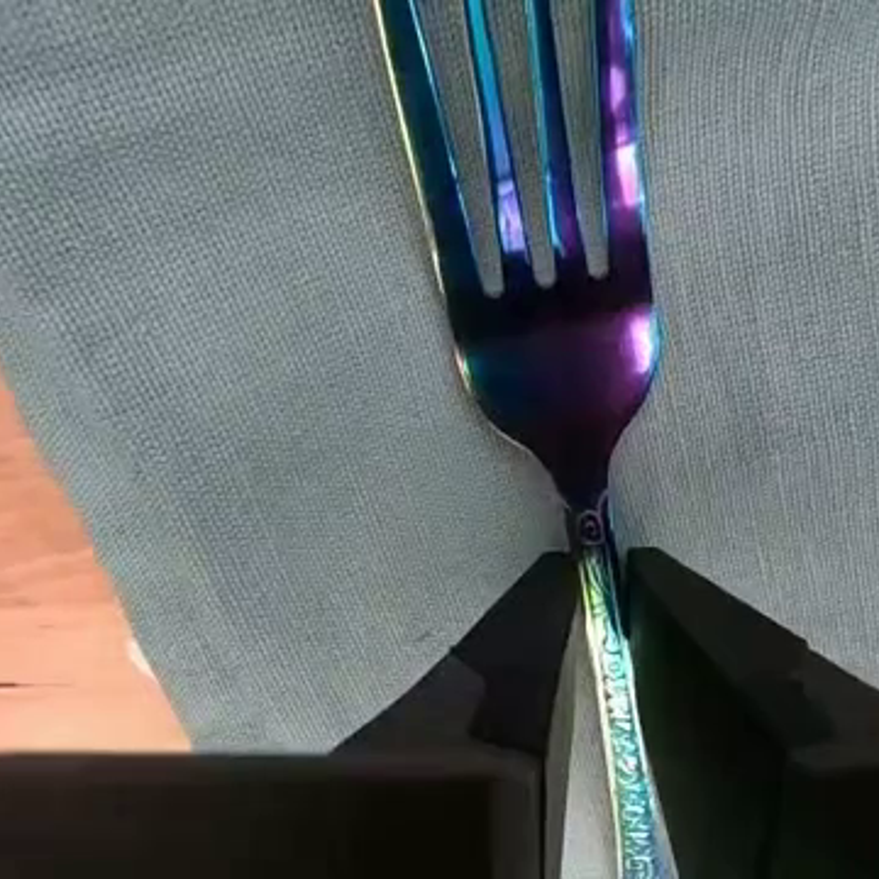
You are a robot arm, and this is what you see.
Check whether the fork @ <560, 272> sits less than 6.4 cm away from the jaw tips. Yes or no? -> yes
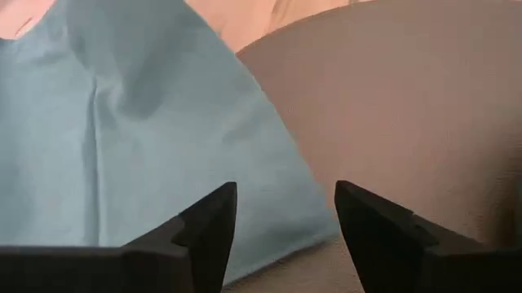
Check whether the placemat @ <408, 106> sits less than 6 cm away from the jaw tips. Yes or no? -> no
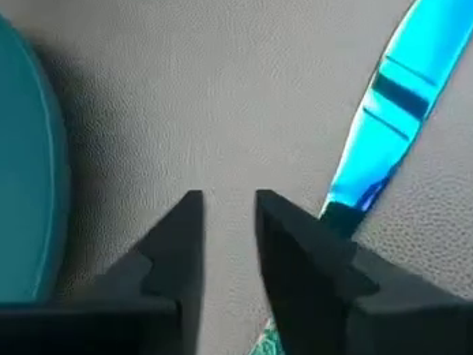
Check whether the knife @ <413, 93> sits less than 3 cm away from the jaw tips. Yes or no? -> no
